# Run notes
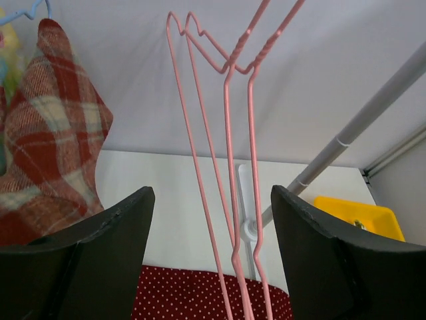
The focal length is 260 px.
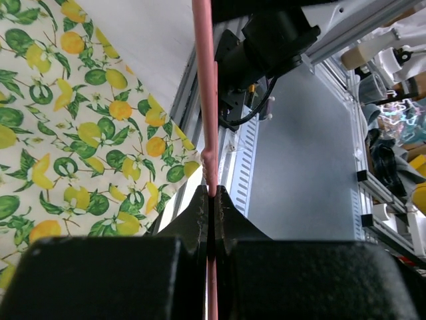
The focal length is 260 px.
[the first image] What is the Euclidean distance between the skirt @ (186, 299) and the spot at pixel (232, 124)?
39.3 cm
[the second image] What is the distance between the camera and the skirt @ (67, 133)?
23.7 cm
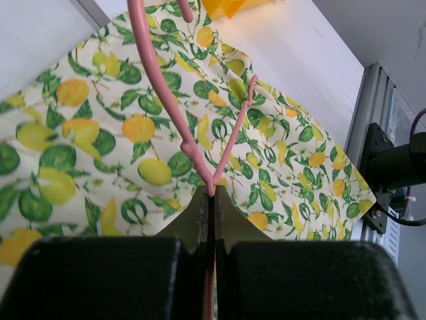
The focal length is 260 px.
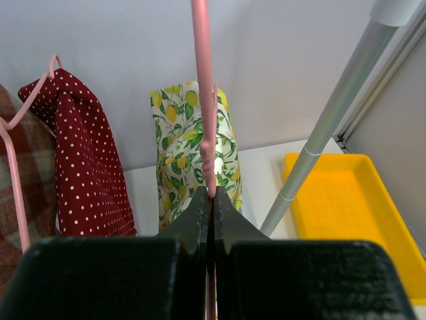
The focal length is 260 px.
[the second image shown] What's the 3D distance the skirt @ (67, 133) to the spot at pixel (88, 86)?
5.3 cm
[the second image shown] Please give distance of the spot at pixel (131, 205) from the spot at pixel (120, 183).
2.3 cm
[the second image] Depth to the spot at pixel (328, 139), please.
63.7 cm
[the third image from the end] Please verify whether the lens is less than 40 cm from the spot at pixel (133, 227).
yes
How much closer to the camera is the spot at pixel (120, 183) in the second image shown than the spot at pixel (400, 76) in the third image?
33.4 cm
